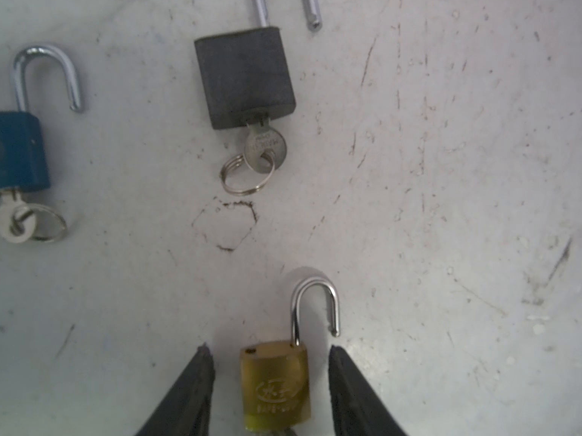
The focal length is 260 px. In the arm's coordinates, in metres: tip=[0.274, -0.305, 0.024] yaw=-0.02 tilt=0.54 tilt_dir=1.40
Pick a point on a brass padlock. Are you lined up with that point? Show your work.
Brass padlock: at (274, 363)
Spot straight below the gripper: (271, 365)
Error right in the image ~ 0.001 m
Error up in the image ~ 0.003 m
Image right, in the arm's axes = (cos(yaw), sin(yaw)) = (cos(-0.02), sin(-0.02)) = (1.000, -0.020)
Image up, in the arm's axes = (-sin(yaw), cos(yaw)) = (0.020, 1.000)
Move = error right * image right + error up * image up = 0.001 * (1.000, -0.020) + 0.003 * (0.020, 1.000) = (0.001, 0.003) m
New position = tip + move = (0.274, -0.305) + (0.001, 0.003) = (0.275, -0.302) m
Distance to move = sqrt(0.001**2 + 0.003**2) = 0.003 m
Lined up (within 0.02 m)? 0.003 < 0.02, so yes
